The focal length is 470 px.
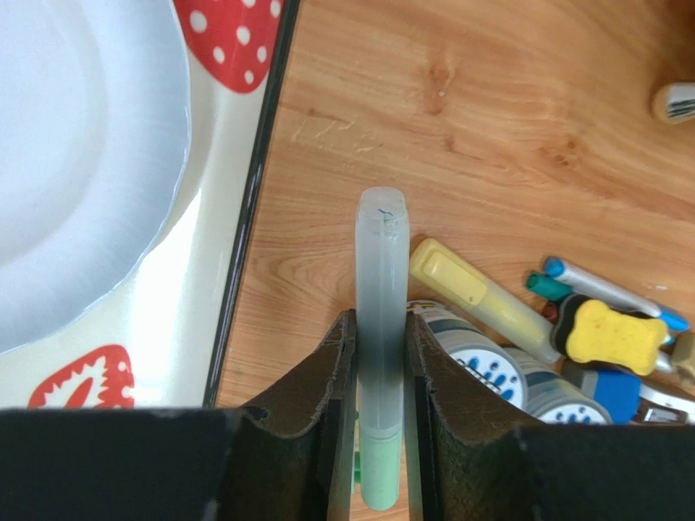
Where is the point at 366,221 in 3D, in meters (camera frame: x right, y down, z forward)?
(0.005, -0.010, 0.123)

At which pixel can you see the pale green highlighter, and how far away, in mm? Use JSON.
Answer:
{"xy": [381, 260], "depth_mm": 123}

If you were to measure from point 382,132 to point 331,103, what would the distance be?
0.099ft

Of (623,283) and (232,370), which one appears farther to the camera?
(623,283)

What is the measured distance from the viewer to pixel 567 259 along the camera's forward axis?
0.936 feet

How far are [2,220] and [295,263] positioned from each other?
127 millimetres

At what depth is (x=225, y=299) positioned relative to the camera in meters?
0.243

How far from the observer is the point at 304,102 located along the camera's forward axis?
0.237m

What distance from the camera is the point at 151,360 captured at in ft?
0.801

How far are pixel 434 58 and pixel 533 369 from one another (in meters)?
0.176

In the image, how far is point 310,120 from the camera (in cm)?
23.9

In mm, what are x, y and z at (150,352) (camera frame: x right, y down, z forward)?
(-98, 46, 243)

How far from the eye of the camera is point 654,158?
283mm

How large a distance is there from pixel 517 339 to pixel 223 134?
199mm

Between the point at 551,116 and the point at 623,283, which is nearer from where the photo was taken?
the point at 551,116

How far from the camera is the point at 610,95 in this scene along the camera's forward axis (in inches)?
10.56

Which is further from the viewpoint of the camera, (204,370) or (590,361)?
(590,361)

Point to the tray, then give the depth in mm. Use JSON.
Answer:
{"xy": [200, 260], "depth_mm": 238}

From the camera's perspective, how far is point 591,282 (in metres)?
0.279
